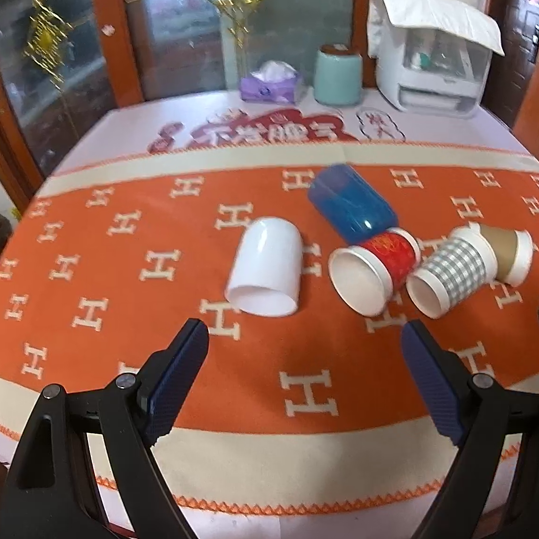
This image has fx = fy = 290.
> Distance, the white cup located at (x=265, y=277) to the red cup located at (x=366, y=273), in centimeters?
9.7
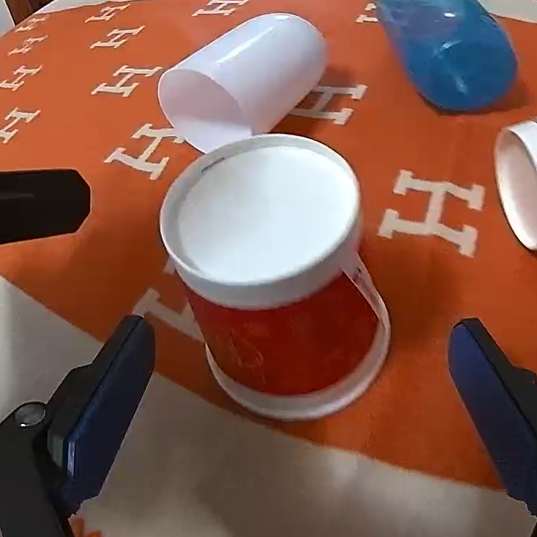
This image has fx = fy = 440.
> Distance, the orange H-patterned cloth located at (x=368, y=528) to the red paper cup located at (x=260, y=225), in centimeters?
10.7
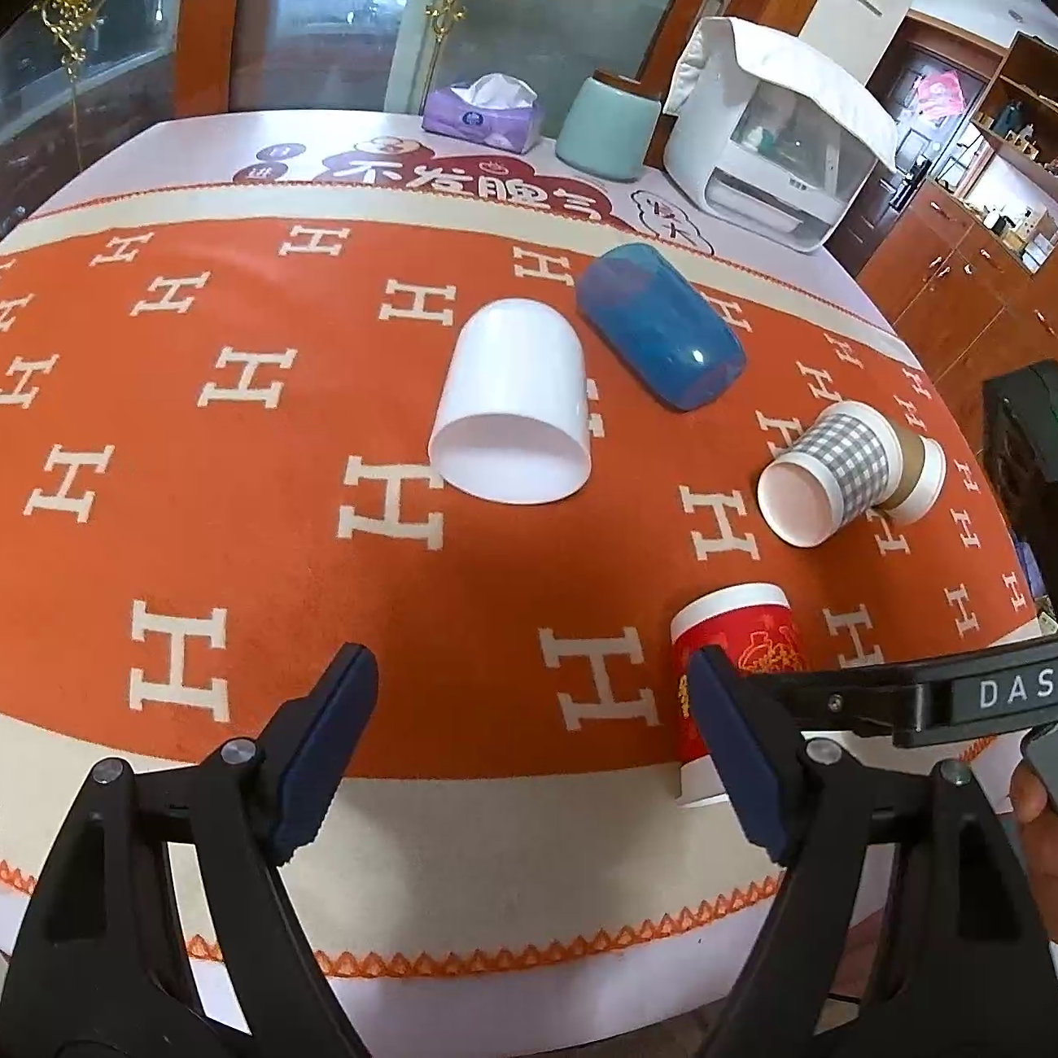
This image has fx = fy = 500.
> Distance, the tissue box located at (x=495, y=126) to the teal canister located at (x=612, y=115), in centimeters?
14.4
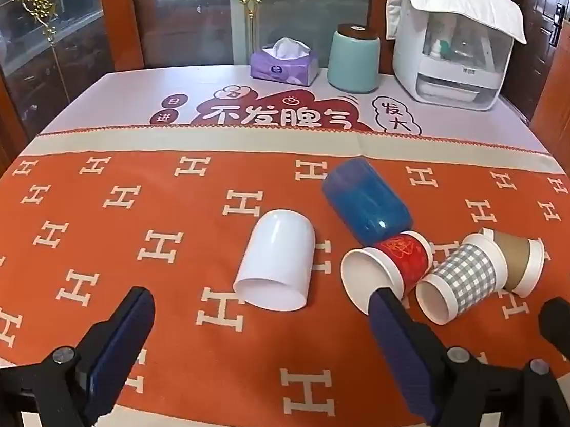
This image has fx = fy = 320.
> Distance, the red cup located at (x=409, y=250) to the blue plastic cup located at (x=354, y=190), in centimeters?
10.0
